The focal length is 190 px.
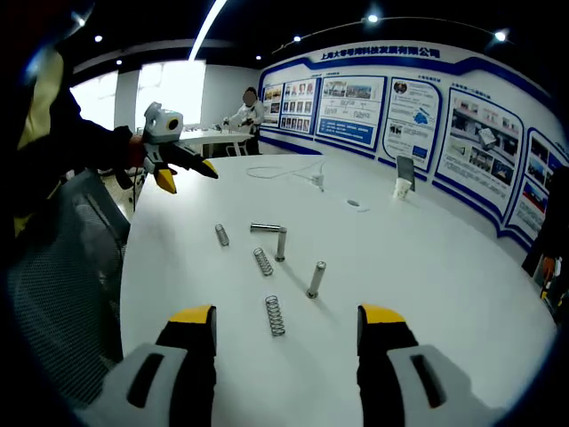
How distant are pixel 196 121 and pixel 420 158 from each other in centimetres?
449.2

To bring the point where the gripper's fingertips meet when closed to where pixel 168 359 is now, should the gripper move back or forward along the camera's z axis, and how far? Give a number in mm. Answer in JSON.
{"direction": "back", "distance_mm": 80}

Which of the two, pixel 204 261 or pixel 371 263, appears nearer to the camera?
pixel 204 261

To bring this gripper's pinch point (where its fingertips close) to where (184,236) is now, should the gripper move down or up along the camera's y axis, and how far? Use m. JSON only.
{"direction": "up", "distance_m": 0.031}

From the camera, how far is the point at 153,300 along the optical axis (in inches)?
7.24

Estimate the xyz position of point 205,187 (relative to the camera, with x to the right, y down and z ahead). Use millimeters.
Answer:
(-252, -100, 533)

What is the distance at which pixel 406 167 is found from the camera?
1139 mm

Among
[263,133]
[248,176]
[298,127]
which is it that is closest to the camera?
[248,176]

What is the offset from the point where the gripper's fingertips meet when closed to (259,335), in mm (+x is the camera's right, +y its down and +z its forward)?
(-36, 68, 53)

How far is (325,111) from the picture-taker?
2558 mm

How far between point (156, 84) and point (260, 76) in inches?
105.77

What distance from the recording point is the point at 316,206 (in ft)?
1.624

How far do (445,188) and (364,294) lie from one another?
6.520 ft

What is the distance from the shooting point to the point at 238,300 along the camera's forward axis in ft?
0.716

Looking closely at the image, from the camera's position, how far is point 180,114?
0.885 ft

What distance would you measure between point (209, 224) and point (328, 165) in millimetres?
824

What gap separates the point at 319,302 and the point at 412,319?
0.147m

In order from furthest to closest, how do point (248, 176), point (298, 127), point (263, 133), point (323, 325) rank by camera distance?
point (263, 133) > point (298, 127) > point (248, 176) > point (323, 325)

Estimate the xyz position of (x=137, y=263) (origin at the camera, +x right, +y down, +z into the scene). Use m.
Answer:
(-0.246, 0.072, 0.228)

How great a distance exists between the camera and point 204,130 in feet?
9.812

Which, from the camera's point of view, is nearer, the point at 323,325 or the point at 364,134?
the point at 323,325

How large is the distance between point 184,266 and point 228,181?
1.329 ft

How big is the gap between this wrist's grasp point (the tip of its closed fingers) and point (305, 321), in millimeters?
100

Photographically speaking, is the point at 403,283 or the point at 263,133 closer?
the point at 403,283

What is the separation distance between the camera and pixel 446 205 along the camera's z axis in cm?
145.4

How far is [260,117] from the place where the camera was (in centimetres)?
243.0

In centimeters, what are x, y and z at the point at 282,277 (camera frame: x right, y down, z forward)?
(-0.8, 8.4, 26.5)
